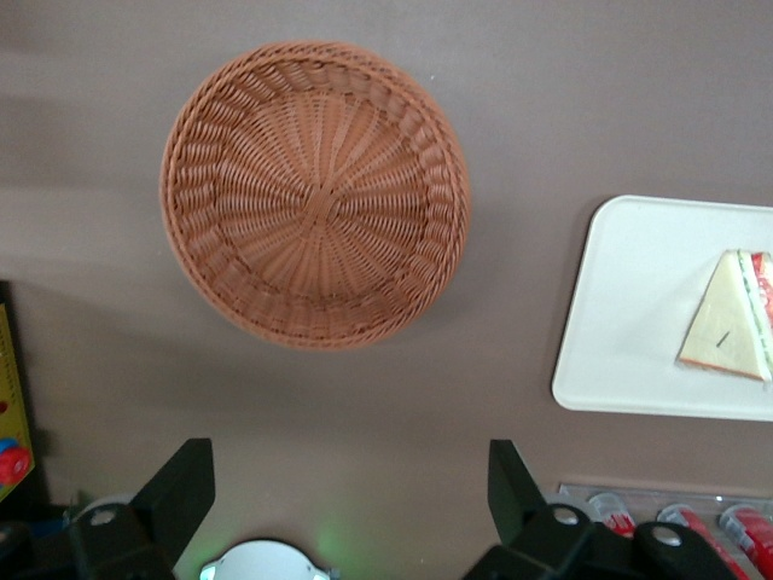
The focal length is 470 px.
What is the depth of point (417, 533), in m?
0.67
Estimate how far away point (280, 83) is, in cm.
42.9
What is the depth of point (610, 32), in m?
0.44
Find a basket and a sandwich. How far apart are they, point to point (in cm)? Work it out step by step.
Basket: pixel (314, 193), depth ≈ 47.9 cm
Sandwich: pixel (728, 320), depth ≈ 49.9 cm
Difference across the image ≈ 46.0 cm
Depth difference = 49.9 − 47.9 = 2.0 cm
Total distance = √(difference across the image² + depth difference²) = √(46.0² + 2.0²) = 46.0 cm
